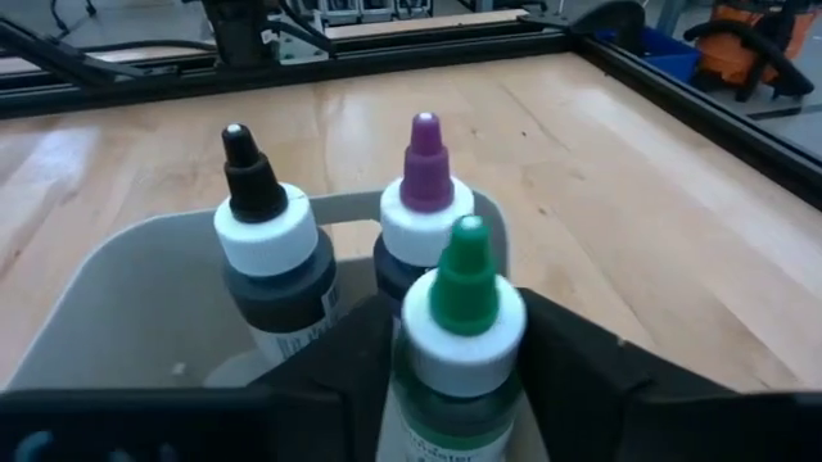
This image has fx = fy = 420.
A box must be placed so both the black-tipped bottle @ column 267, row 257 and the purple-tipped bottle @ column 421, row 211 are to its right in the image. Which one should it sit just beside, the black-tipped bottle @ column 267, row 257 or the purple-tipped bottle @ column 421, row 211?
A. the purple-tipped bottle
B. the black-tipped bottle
B
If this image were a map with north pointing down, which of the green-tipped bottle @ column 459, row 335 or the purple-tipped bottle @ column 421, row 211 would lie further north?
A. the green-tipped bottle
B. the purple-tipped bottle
A
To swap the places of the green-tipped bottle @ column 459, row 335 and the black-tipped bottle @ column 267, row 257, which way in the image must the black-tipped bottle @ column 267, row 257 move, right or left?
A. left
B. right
B
